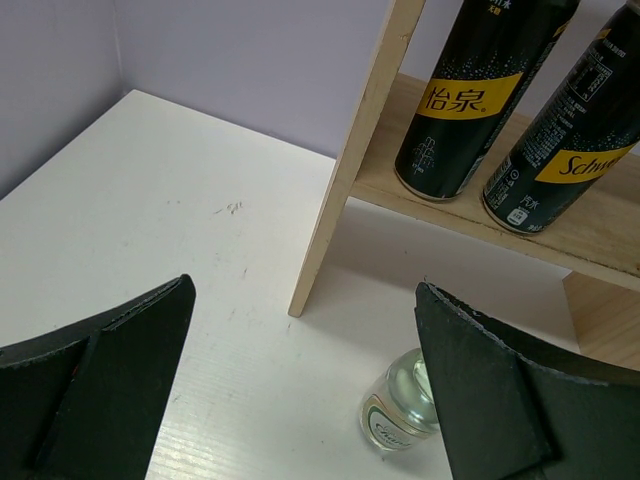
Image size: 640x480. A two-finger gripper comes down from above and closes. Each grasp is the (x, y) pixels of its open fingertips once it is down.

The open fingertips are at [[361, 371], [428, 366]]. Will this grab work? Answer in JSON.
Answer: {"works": true}

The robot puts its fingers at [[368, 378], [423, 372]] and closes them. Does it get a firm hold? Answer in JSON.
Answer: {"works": true}

